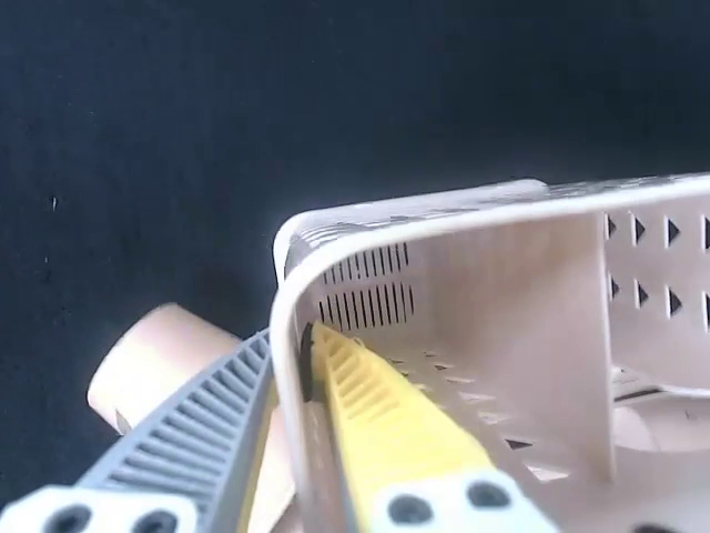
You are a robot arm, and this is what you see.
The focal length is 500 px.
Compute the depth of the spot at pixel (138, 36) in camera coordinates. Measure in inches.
9.3 inches.

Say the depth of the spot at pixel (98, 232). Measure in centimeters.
23.8 centimeters.

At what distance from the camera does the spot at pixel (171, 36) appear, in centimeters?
23.7 centimeters.

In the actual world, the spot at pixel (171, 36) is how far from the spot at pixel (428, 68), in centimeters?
12.2 centimeters.

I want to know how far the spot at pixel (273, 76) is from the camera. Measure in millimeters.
240 millimeters.

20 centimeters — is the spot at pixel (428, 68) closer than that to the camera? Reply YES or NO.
NO.

